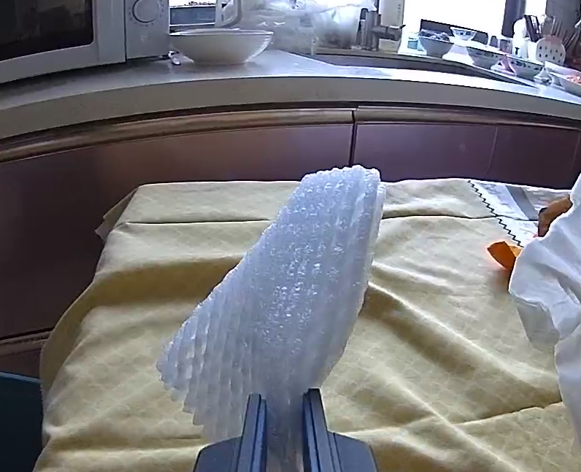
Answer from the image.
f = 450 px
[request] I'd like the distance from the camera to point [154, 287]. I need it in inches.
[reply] 11 in
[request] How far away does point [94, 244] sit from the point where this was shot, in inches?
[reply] 24 in
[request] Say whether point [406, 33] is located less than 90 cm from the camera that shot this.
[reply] No
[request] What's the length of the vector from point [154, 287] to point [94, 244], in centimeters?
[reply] 39 cm
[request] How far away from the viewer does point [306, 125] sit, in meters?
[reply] 0.67 m
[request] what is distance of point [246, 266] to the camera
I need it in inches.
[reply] 6 in
